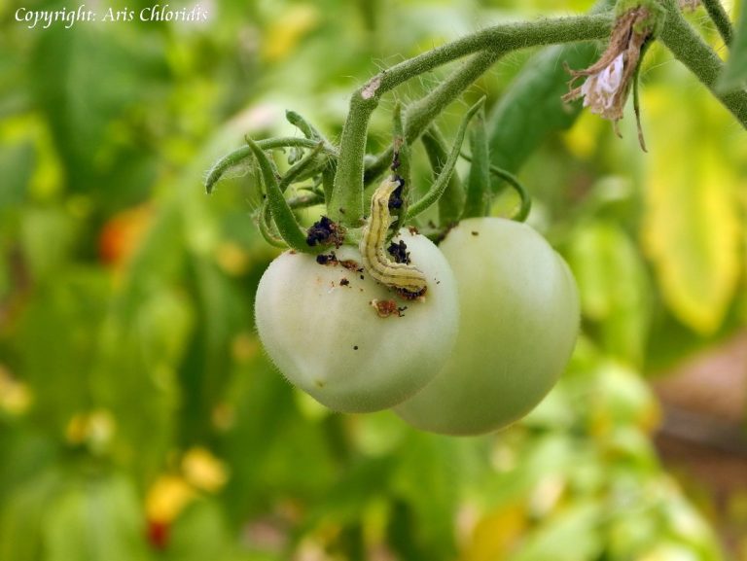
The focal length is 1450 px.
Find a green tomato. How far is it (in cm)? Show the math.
Location: (500, 329)
Endpoints: (469, 434), (529, 227)
Apparent span = sqrt((529 - 469)^2 + (434 - 227)^2) = 216 px
Actual span: about 4.9 cm
Distance from the camera = focal length * actual span / apparent span = 1450 * 4.9 / 216 = 32.9 cm
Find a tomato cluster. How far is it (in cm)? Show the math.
Location: (428, 334)
Endpoints: (259, 332), (577, 323)
Apparent span = sqrt((577 - 259)^2 + (332 - 323)^2) = 318 px
Actual span: about 6.7 cm
Distance from the camera = focal length * actual span / apparent span = 1450 * 6.7 / 318 = 30.6 cm
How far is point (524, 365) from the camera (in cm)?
33.2
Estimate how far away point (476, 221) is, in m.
0.343
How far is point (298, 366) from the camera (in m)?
0.296
